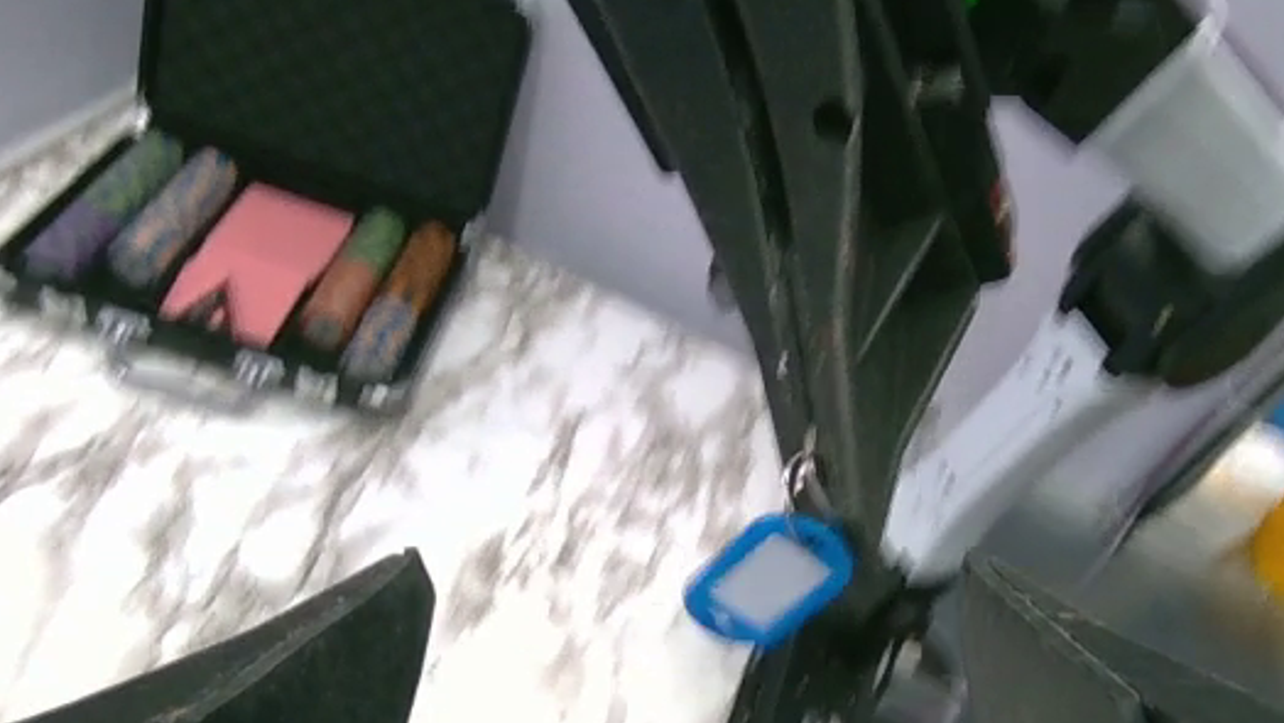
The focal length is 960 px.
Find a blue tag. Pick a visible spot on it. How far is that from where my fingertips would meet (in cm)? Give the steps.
Where the fingertips would meet: at (690, 581), depth ≈ 14.9 cm
Blue tag: at (787, 564), depth ≈ 18.8 cm
Forward = object depth - fingertip depth = 18.8 - 14.9 = 3.9 cm
Right of the fingertips ≈ 1.7 cm
Down from the fingertips ≈ 0.2 cm
Distance = √(forward² + right² + down²) = √(3.9² + 1.7² + 0.2²) = 4.3 cm
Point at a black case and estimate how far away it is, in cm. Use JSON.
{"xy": [341, 62], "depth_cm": 80.2}
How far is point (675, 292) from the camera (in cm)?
95.0
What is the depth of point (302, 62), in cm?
80.2
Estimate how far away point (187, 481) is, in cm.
66.2
